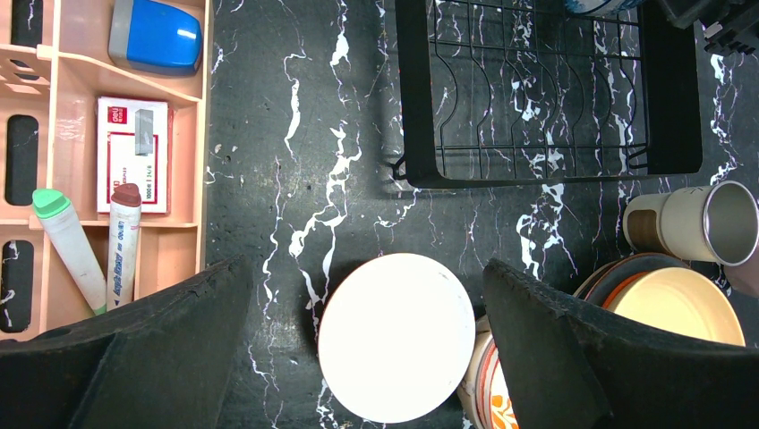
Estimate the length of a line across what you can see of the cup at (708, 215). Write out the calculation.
Actual size ≈ 6.7 cm
Edge pixels: (708, 186), (708, 261)
Apparent size = 261 − 186 = 75 px
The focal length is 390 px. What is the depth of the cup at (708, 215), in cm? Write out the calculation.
Distance = focal length × actual size / apparent size = 390 × 6.7 / 75 = 34.8 cm
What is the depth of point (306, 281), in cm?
30.4
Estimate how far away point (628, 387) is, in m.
0.07
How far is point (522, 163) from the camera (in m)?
0.37
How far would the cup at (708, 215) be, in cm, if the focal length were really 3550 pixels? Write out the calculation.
Distance = focal length × actual size / apparent size = 3550 × 6.7 / 75 = 317.1 cm
